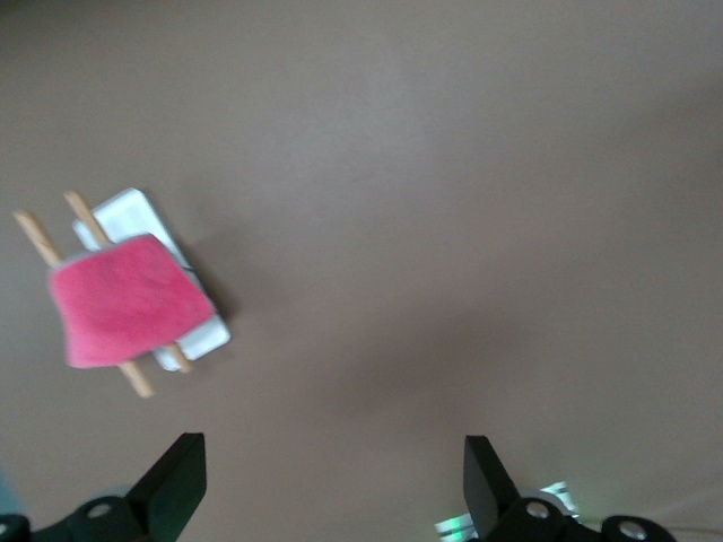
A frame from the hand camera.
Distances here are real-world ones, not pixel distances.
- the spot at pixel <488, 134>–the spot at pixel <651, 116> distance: 21 centimeters
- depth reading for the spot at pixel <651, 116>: 56 centimeters
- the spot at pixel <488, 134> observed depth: 57 centimeters
